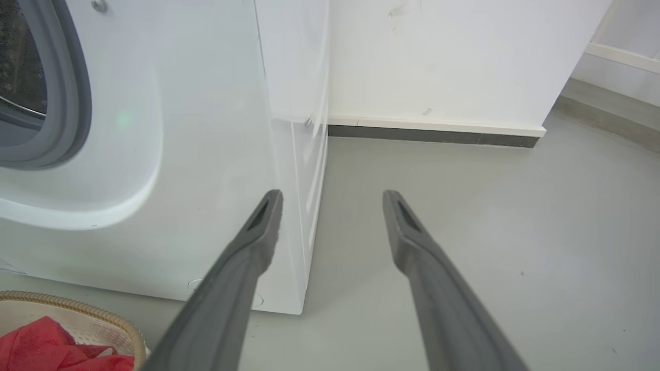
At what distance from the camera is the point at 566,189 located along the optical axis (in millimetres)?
697

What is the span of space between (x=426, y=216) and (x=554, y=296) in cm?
28.6

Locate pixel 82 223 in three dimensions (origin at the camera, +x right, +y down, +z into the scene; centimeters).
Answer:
(-29.5, 4.9, 29.5)

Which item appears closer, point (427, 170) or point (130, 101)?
point (130, 101)

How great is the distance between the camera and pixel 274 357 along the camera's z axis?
404 mm

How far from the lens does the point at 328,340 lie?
425mm

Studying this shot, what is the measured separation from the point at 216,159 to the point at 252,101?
64 mm

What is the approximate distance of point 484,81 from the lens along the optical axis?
2.313ft

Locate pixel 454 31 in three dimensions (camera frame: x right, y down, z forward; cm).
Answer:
(32.0, -38.5, 63.5)

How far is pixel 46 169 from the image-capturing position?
10.20 inches

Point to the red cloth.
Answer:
(46,345)

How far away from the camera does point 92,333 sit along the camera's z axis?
1.111 feet

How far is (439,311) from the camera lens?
0.214 ft

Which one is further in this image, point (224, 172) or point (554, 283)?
point (554, 283)

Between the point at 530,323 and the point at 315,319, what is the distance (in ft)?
1.27

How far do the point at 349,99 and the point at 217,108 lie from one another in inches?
26.60

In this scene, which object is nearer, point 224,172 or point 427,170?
point 224,172

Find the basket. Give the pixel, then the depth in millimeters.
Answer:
[77,314], 315 millimeters

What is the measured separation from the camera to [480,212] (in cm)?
63.4
